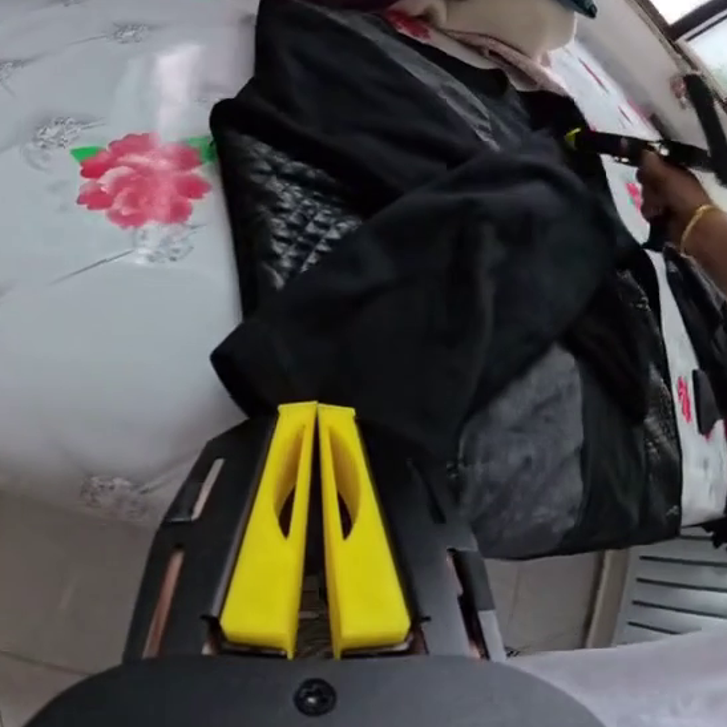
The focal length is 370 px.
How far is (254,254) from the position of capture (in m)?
0.20

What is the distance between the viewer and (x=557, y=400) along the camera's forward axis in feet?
0.94

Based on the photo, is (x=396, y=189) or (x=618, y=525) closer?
(x=396, y=189)

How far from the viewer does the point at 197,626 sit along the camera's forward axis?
52 millimetres

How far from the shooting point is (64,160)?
0.17 meters

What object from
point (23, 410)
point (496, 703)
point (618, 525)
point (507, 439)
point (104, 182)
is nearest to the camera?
point (496, 703)

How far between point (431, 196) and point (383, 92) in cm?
12.4

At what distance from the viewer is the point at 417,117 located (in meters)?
0.28

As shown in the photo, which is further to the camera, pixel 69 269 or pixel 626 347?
pixel 626 347

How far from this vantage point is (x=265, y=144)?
0.714 feet

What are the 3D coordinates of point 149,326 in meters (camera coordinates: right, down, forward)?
(-0.112, -0.022, 0.177)

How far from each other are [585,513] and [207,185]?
41.1 cm

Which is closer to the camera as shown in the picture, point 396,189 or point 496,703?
point 496,703

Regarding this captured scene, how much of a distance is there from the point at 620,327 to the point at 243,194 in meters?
0.40

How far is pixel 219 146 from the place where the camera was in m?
0.21

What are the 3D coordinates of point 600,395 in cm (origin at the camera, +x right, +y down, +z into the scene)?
(23.4, 2.5, 32.8)

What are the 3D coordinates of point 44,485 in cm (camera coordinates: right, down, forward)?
(-16.9, 6.1, 14.4)

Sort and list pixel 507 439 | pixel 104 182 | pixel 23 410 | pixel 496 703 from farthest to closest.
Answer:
pixel 507 439 > pixel 104 182 > pixel 23 410 > pixel 496 703

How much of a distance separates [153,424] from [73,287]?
0.294 feet

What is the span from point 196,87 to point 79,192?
13.4 cm

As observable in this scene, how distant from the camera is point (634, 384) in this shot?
350 mm

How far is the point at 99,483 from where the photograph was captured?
154 millimetres

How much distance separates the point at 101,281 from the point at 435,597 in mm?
211
